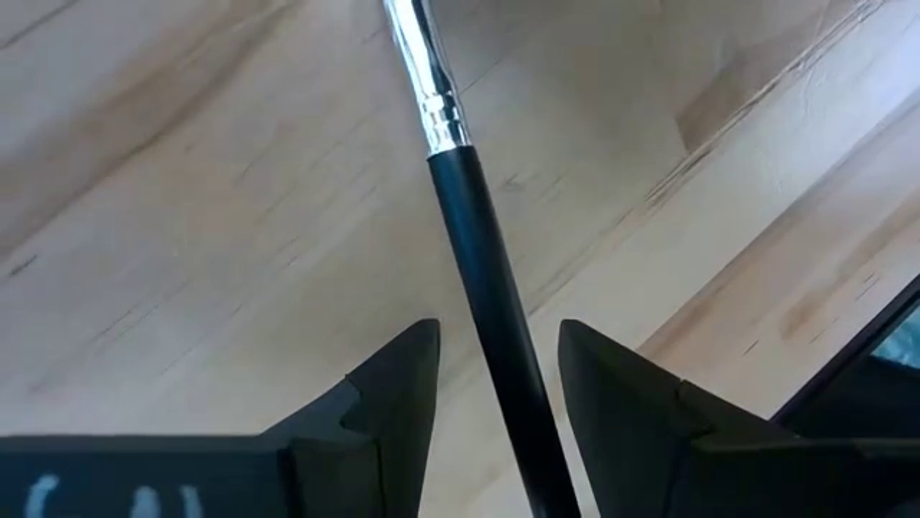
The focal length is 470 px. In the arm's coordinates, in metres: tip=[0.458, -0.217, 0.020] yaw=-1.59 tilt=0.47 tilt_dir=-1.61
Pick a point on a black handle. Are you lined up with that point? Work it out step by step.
Black handle: at (482, 274)
Where the gripper would land: (493, 333)
Gap right in the picture ≈ -0.013 m
Gap up in the picture ≈ 0.024 m
Picture right, in the arm's axes = (cos(yaw), sin(yaw)) = (cos(-1.59), sin(-1.59)) = (-0.019, -1.000)
Picture up, in the arm's axes = (-sin(yaw), cos(yaw)) = (1.000, -0.019)
Move = gap right × picture right + gap up × picture up = -0.013 × (-0.019, -1.000) + 0.024 × (1.000, -0.019) = (0.024, 0.013) m
Goal = tip + move = (0.458, -0.217) + (0.024, 0.013) = (0.482, -0.204) m
Distance to move = √(0.024² + 0.013²) = 0.027 m
Lined up (within 0.02 m)? 0.027 ≥ 0.02, so no
